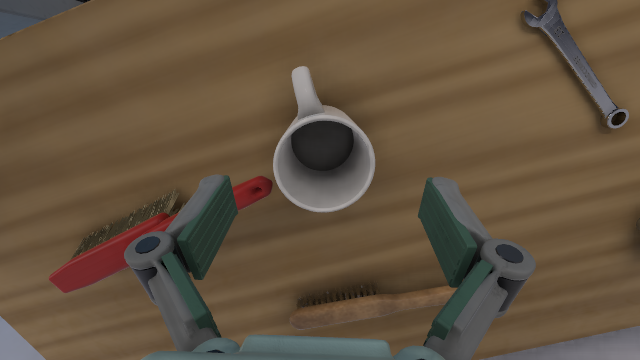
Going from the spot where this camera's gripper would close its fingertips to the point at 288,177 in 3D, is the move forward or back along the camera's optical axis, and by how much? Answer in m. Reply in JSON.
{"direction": "forward", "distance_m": 0.097}

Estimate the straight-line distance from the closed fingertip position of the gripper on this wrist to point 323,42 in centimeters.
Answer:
18.7

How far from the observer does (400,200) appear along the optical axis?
32.2 cm

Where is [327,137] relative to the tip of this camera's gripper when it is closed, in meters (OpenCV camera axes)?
(0.005, -0.054, 0.149)

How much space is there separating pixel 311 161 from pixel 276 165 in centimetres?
9.5

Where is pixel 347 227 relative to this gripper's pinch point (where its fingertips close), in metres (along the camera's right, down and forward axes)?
(0.032, 0.053, 0.199)

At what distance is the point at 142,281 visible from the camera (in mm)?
92

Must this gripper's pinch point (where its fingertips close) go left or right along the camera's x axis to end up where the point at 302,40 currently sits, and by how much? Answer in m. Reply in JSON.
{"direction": "left", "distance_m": 0.020}

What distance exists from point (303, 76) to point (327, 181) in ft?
0.36

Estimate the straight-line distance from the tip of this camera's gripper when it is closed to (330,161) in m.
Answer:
0.16

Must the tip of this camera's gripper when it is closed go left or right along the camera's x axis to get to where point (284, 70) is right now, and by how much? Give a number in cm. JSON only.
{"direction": "left", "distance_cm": 3.9}

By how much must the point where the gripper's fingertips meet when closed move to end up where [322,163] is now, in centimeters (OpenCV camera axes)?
(-0.1, -2.6, 16.0)

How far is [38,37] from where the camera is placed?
25.5 cm

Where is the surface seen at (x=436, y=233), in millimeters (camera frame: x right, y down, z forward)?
(51, 23, 114)

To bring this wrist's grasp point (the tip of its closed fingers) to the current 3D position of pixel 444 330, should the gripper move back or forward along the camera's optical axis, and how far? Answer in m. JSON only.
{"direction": "back", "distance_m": 0.067}

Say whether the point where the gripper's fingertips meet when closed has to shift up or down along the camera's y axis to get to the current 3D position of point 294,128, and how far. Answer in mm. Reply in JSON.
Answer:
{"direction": "up", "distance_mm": 45}

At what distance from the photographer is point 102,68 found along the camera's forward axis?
0.869 feet

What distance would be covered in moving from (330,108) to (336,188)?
0.07 metres

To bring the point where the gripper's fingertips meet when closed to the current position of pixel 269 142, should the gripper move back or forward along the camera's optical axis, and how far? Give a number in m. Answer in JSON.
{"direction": "forward", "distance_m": 0.158}

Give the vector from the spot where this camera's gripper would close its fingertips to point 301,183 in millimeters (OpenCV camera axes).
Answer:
(-21, -4, 114)
